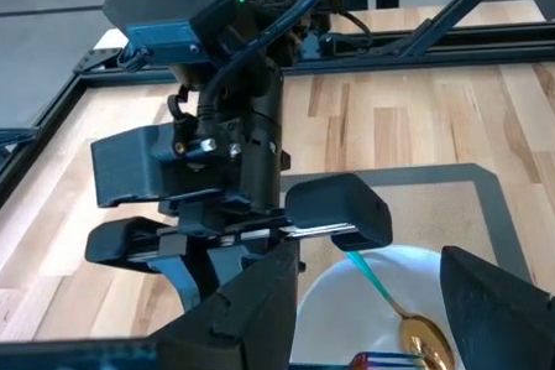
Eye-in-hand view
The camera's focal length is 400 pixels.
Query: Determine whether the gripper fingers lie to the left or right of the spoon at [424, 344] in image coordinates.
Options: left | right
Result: left
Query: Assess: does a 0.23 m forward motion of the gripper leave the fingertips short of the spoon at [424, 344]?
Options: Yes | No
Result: No
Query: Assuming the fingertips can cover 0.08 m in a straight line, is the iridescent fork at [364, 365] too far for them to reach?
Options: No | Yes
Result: Yes
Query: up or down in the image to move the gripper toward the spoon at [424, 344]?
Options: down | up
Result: down
